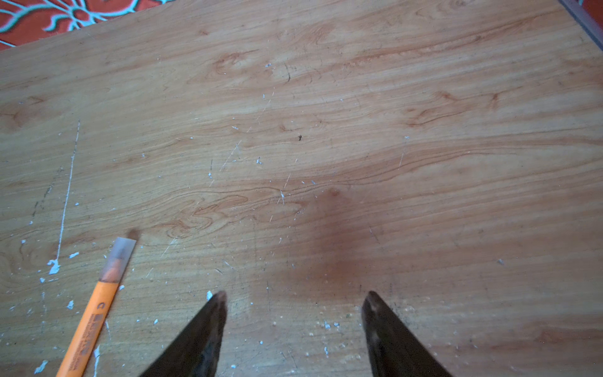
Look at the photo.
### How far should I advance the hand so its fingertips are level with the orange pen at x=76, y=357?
1.1 in

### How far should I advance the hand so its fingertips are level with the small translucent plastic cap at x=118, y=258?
3.2 in

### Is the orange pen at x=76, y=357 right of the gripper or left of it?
left

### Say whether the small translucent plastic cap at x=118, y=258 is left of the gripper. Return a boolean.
true

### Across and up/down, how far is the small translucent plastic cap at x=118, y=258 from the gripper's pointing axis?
left by 6.1 in, down by 2.1 in

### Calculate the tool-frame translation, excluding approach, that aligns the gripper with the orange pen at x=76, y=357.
left by 6.6 in, down by 4.0 in

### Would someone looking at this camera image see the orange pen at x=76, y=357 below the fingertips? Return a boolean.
true

